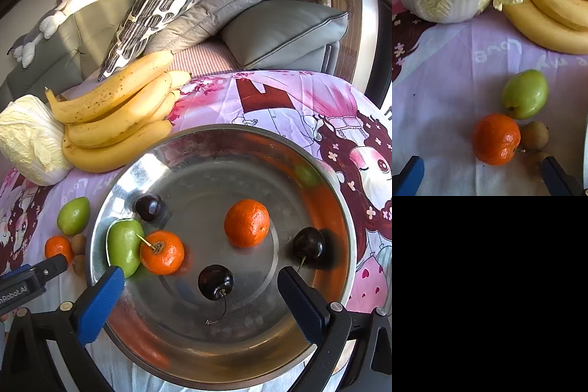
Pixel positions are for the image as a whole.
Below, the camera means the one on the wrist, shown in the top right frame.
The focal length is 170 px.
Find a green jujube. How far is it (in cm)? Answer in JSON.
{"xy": [524, 94], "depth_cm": 12.8}
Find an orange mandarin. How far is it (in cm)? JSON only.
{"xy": [497, 139], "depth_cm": 11.7}
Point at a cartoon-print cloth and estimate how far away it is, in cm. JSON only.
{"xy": [427, 89], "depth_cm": 15.4}
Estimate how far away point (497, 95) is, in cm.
15.5
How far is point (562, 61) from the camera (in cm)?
17.4
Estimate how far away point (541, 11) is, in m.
0.150
